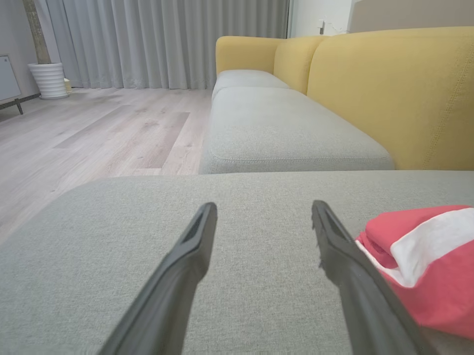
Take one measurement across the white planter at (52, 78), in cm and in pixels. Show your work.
True size: about 28.1 cm
Edge pixels: (36, 82), (63, 77)
Size in pixels = sqrt((63 - 36)^2 + (82 - 77)^2) = 27 px
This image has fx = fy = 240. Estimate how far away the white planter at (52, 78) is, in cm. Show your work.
Depth = focal length * true size / size in pixels = 240 * 28.1 / 27 = 249.8 cm
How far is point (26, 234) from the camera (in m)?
0.31
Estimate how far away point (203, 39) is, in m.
3.24
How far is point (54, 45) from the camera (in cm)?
295.0
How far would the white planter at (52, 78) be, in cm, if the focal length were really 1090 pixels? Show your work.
Depth = focal length * true size / size in pixels = 1090 * 28.1 / 27 = 1134.4 cm
